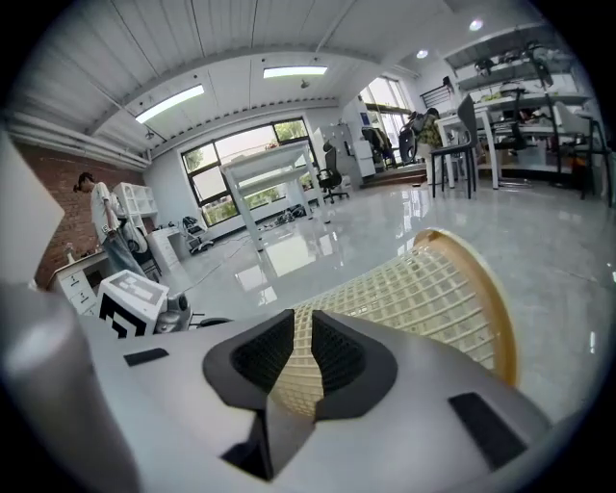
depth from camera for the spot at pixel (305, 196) ~70.0 inches
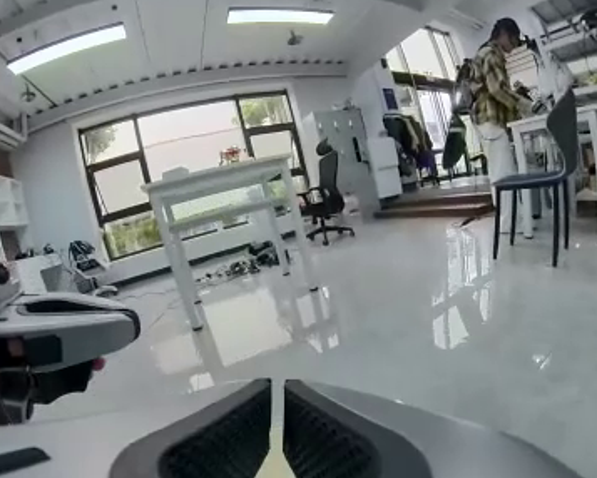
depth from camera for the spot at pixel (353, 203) ~148.9 inches
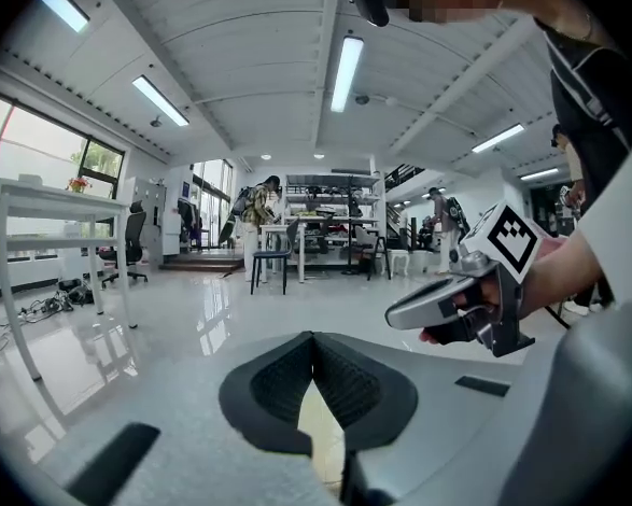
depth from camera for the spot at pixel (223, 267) ~108.8 inches
